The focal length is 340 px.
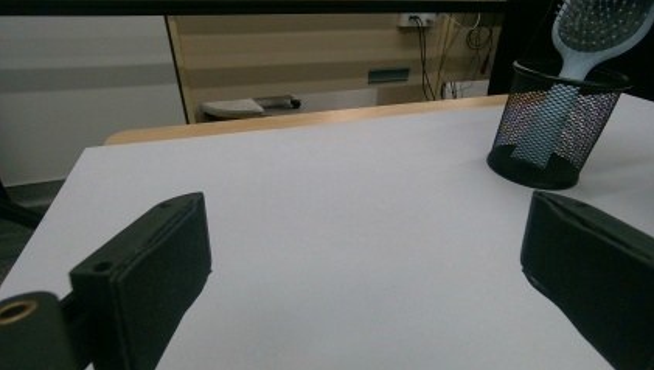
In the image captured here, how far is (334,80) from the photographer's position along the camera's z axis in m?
1.52

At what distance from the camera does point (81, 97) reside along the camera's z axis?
3.862 feet

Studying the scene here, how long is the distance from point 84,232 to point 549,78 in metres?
0.37

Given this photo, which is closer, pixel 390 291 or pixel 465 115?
pixel 390 291

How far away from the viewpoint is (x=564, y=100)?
268 mm

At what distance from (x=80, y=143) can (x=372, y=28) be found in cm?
123.6

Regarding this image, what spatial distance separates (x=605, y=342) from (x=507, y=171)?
11.07 inches

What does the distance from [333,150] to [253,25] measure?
1.11 m

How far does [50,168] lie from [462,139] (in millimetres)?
1473

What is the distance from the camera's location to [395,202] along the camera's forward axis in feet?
0.93

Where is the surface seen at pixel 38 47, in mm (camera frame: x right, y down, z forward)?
(-920, -438, 1071)

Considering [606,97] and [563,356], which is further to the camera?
[606,97]

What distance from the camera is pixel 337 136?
39.6 cm

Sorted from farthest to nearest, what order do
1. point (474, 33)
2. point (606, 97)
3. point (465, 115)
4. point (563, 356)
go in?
point (474, 33)
point (465, 115)
point (606, 97)
point (563, 356)

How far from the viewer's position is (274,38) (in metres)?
1.33

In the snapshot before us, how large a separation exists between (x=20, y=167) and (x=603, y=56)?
164.0 cm

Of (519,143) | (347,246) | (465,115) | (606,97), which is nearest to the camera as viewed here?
(347,246)

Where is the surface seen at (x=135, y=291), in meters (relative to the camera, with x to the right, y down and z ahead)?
(-0.035, 0.020, 0.062)

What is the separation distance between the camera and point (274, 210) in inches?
10.66

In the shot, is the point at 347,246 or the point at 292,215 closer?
the point at 347,246

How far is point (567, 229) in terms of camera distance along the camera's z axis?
0.07 meters

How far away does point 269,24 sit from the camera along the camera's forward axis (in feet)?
4.24

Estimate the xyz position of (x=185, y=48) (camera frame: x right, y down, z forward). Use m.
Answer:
(-0.523, -0.503, 1.244)
